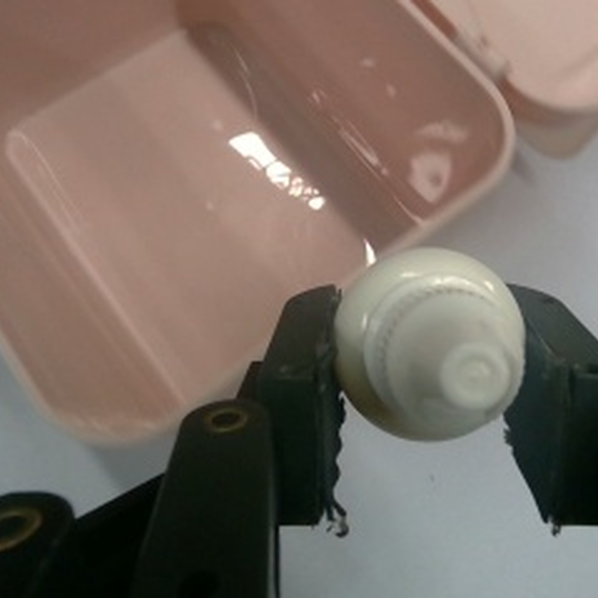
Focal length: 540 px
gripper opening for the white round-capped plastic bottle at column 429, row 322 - 3 cm
